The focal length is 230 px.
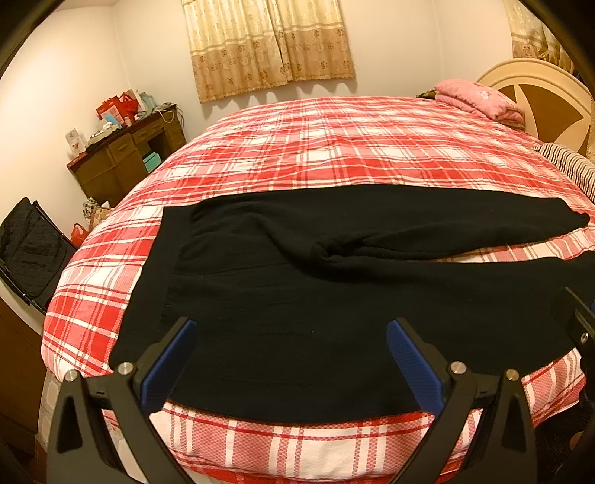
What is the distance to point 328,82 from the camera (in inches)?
66.74

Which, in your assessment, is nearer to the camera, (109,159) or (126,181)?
(109,159)

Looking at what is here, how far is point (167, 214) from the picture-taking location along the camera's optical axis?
0.33 metres

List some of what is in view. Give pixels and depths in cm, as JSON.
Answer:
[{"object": "bed", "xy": [335, 149], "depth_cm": 45.6}, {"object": "waistband", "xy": [149, 283], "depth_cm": 23.7}]

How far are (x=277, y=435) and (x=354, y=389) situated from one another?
0.07 m

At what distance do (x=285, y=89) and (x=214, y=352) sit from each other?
2.30 m

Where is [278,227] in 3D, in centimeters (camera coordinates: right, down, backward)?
(-1.4, -3.1, -27.2)

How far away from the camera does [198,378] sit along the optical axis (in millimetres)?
163

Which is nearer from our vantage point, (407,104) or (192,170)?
(192,170)

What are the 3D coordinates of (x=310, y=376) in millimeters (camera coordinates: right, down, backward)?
(15, 95, -157)

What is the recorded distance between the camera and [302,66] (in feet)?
5.10

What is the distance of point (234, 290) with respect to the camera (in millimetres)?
221

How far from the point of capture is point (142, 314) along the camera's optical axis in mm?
207

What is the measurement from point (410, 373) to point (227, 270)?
208mm

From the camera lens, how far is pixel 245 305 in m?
0.21

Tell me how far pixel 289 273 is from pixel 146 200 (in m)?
0.37

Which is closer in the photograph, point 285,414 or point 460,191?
point 285,414

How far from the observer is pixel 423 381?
0.07 meters
